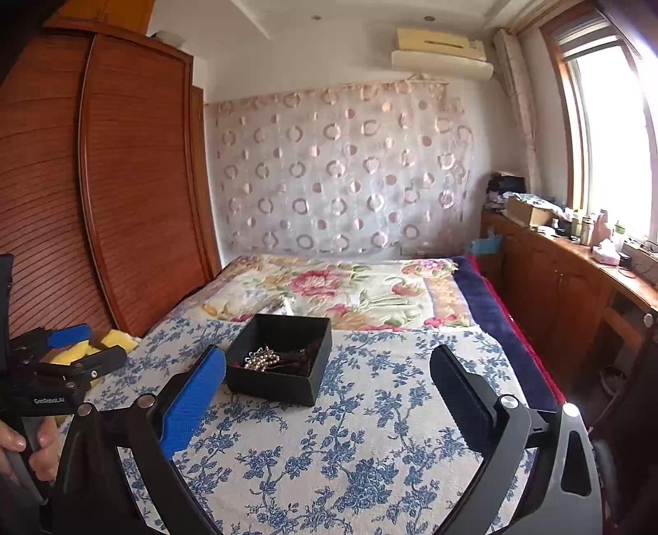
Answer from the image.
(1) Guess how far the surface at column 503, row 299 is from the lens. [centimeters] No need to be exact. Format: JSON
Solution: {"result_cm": 154}
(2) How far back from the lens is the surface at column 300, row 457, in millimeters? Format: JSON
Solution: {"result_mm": 223}
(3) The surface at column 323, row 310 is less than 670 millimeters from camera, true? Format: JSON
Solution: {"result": false}
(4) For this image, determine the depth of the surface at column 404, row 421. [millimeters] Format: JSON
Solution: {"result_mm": 255}
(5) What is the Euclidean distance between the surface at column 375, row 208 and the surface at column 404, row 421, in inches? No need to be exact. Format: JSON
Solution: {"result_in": 78}
